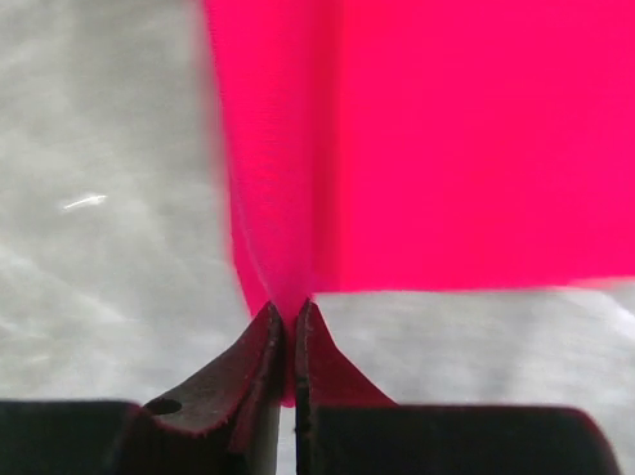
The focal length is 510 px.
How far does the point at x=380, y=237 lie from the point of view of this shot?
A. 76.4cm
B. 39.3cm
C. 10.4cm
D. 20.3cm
D
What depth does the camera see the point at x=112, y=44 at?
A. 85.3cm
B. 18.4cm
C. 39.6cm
B
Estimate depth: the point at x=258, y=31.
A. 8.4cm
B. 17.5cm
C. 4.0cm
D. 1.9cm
B
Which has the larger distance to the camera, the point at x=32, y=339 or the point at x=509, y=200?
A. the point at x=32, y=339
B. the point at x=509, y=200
A
